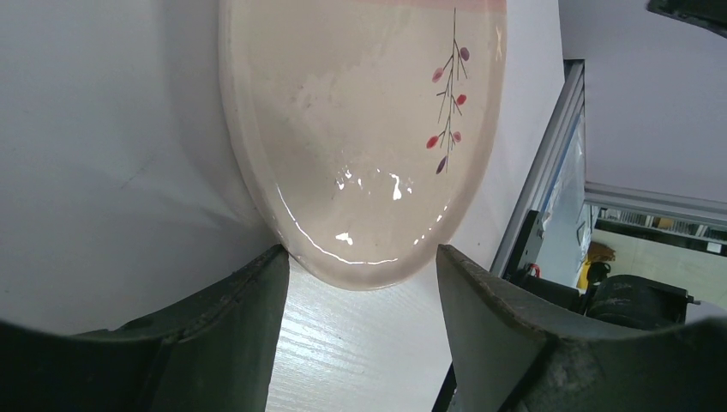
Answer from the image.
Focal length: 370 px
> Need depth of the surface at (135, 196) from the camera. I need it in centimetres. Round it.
About 10 cm.
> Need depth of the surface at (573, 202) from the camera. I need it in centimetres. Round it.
About 60 cm.
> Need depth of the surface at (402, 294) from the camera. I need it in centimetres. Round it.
About 24 cm.
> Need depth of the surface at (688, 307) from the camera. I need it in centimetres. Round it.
About 32 cm.
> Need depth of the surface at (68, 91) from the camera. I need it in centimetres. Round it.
About 9 cm.
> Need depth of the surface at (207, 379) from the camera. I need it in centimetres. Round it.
About 7 cm.
